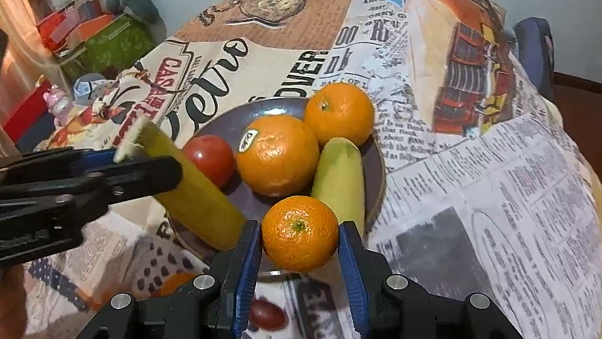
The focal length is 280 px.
If the yellow-green cylinder at x=339, y=179 and the red tomato at x=211, y=159 traded places in a tray, with the red tomato at x=211, y=159 moving to where the yellow-green cylinder at x=339, y=179 is, which way in the image would the red tomato at x=211, y=159 move, left or right?
=> Right
Suppose the image is rotated 180 degrees. Which of the small mandarin at x=300, y=232 or the red tomato at x=211, y=159 would end up nearer the bottom edge?
=> The red tomato
Which way should a virtual pan shift the view, right or left, so that the printed newspaper-style cloth at x=486, y=179 drifts toward the centre?
=> Right
